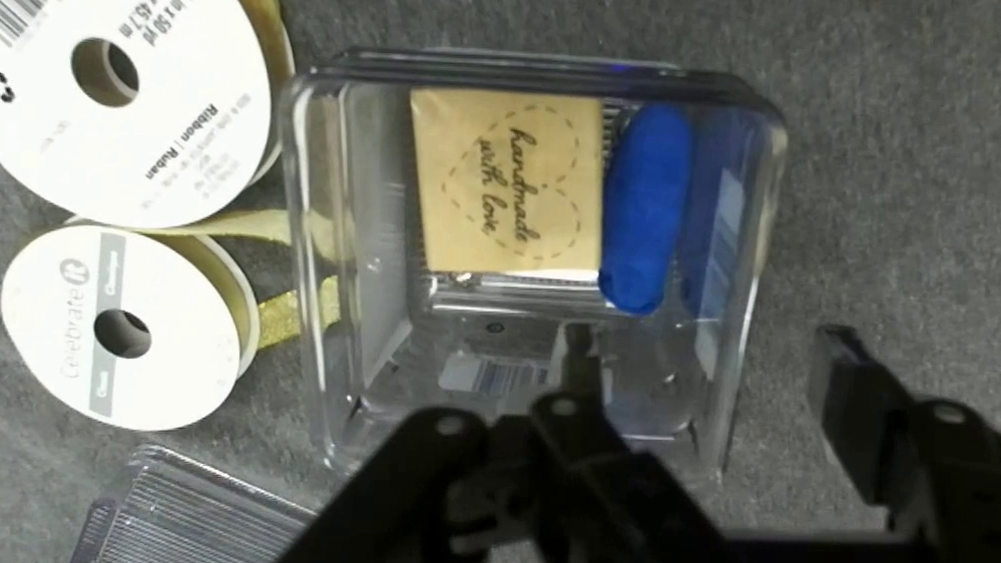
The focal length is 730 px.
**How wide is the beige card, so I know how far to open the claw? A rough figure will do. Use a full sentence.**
The estimated width of the beige card is 0.05 m.

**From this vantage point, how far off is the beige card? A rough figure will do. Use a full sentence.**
Measured from the camera, the beige card is 0.19 m away.

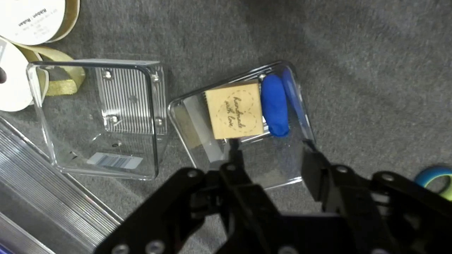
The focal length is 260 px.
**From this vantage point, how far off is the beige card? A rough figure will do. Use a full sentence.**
Measured from the camera, the beige card is 0.25 m away.

